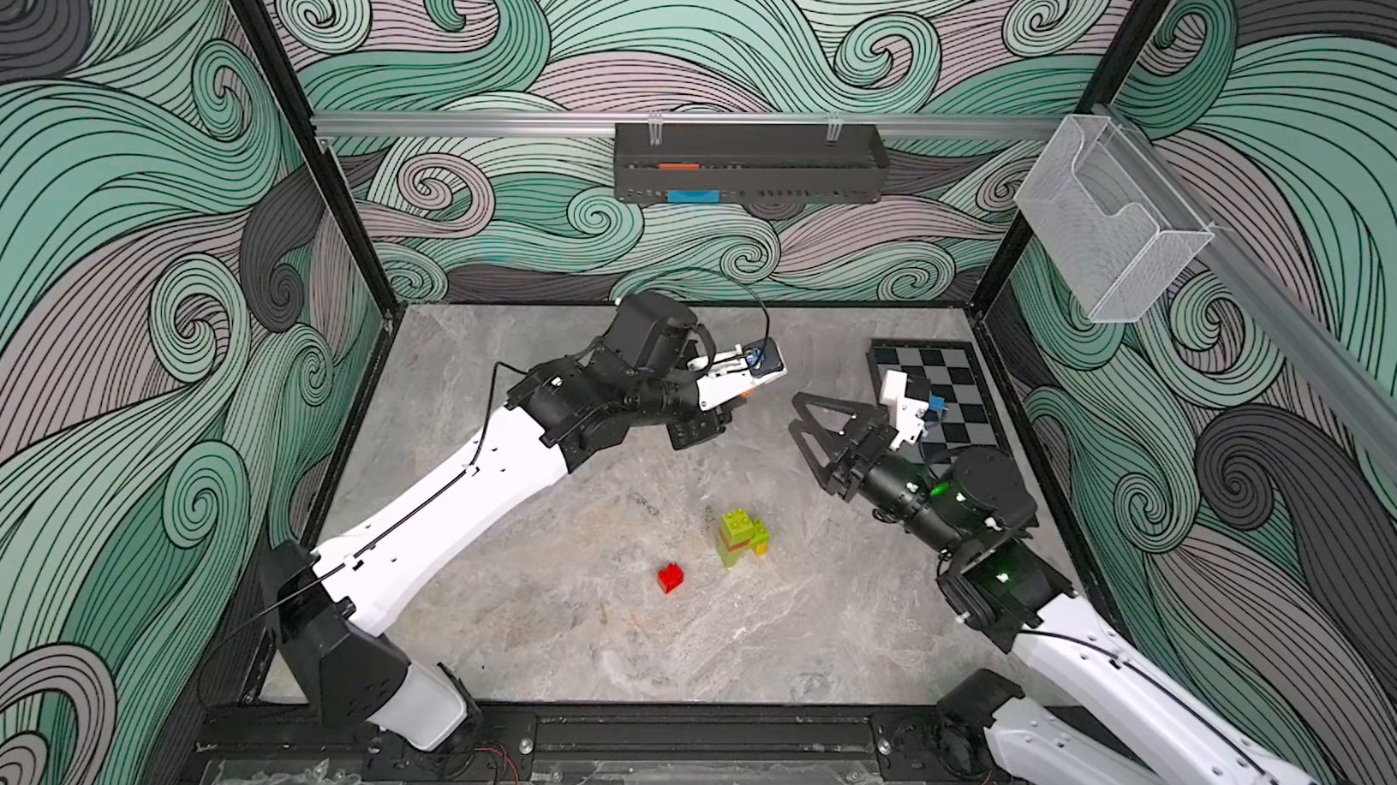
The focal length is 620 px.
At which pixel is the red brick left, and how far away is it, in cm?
(671, 578), 86.5 cm
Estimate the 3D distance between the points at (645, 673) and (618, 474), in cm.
29.5
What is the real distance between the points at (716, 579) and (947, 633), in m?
0.316
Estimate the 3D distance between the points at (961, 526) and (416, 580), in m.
0.451
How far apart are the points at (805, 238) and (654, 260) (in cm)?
28.7
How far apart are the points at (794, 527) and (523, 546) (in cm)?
40.4
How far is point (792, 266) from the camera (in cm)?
120.9
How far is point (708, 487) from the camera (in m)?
0.982
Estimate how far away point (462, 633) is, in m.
0.838
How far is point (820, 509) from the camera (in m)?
0.957
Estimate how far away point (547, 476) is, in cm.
48.2
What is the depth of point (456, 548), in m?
0.461
